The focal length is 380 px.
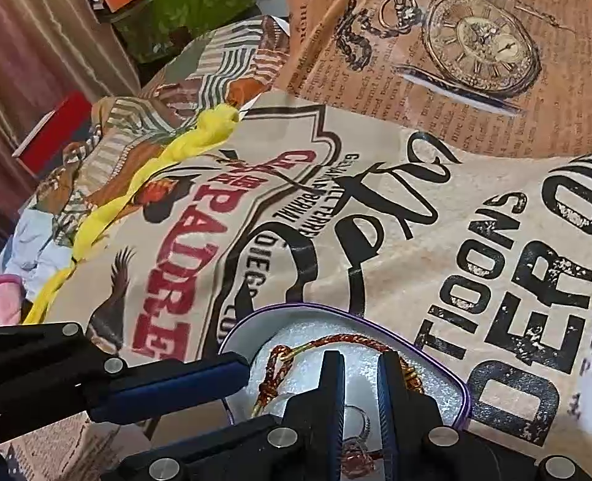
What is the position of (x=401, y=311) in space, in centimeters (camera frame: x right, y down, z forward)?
(4.7, 3.2, 16.2)

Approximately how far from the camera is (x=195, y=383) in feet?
0.39

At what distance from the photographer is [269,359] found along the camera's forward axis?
0.15 m

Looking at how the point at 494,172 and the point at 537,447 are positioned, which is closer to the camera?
the point at 537,447

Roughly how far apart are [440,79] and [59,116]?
3.463ft

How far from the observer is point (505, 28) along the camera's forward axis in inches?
12.34

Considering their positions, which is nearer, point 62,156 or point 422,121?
point 422,121

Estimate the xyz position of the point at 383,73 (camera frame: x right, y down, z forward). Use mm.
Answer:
(78, -161, 329)

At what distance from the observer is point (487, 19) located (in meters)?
0.32

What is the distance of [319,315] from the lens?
0.492 ft

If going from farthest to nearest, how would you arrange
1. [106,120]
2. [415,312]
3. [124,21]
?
1. [124,21]
2. [106,120]
3. [415,312]

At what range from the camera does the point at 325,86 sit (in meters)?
0.36

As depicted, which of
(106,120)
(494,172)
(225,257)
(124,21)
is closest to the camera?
(225,257)

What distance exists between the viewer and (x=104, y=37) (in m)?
1.33

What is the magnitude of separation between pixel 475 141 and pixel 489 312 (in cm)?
20.3

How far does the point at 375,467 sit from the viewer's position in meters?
0.11

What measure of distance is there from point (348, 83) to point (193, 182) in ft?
0.60

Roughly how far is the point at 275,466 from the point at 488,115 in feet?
1.10

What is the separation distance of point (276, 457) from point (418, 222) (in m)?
0.17

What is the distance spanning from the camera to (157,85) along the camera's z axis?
0.92m

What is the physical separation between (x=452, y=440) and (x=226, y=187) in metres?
0.21

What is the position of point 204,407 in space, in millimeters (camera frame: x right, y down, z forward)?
(-50, 86, 181)

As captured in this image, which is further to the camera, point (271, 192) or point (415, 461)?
point (271, 192)
